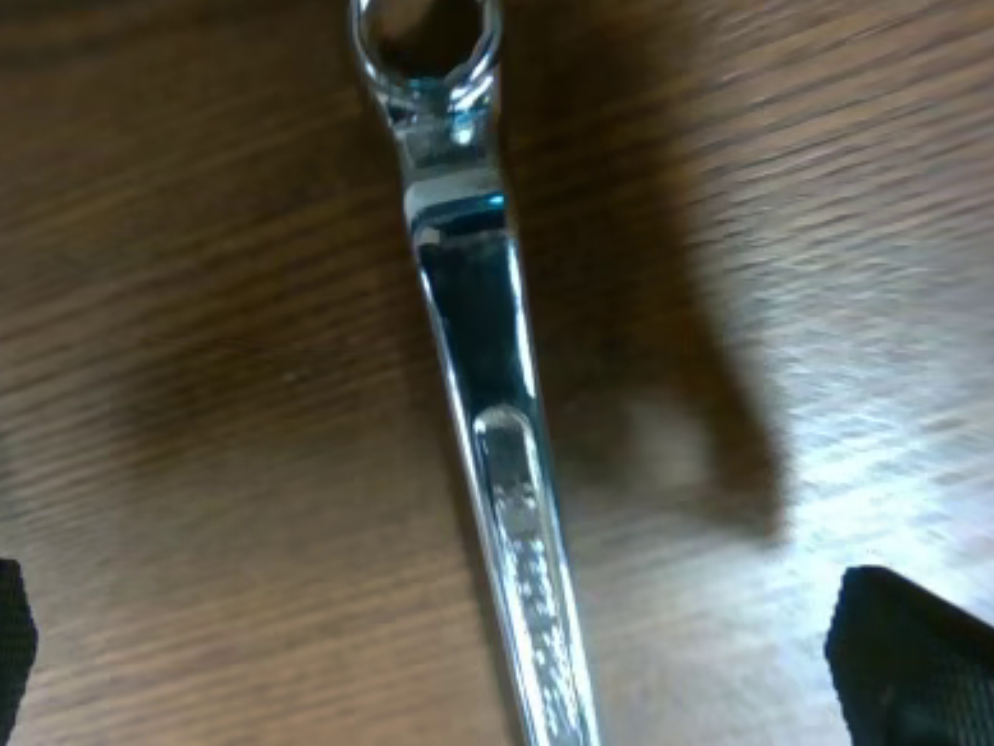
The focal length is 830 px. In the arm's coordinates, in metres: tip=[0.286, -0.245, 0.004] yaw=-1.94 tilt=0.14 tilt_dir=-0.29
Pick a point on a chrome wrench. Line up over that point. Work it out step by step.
Chrome wrench: pixel (476, 361)
Going straight down, the gripper lands at: (430, 535)
Gap right in the picture ≈ 0.006 m
Gap up in the picture ≈ 0.025 m
Picture right, in the arm's axes = (cos(yaw), sin(yaw)) = (cos(-1.94), sin(-1.94)) = (-0.361, -0.933)
Picture up, in the arm's axes = (-sin(yaw), cos(yaw)) = (0.933, -0.361)
Move = gap right × picture right + gap up × picture up = 0.006 × (-0.361, -0.933) + 0.025 × (0.933, -0.361) = (0.021, -0.015) m
Target = tip + move = (0.286, -0.245) + (0.021, -0.015) = (0.307, -0.260) m
Length of the move = √(0.021² + (-0.015)²) = 0.026 m
Lined up before moving (within 0.02 m)? 0.026 ≥ 0.02, so no
